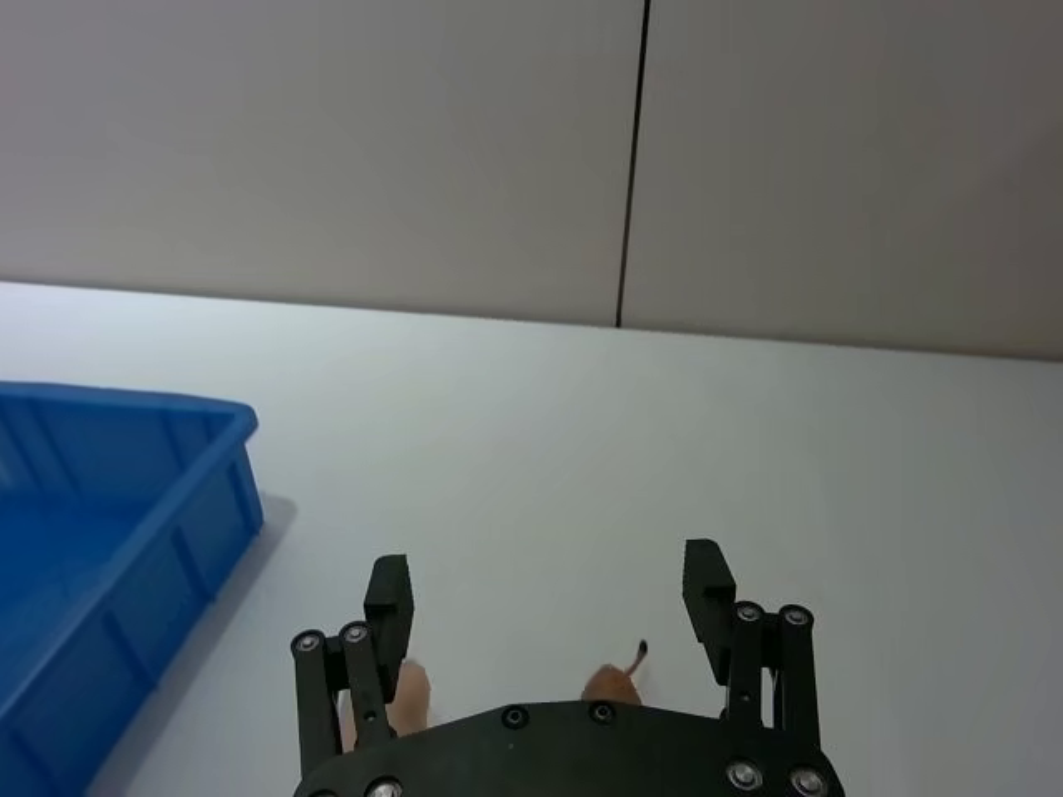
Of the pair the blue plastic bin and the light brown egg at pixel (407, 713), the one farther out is the blue plastic bin.
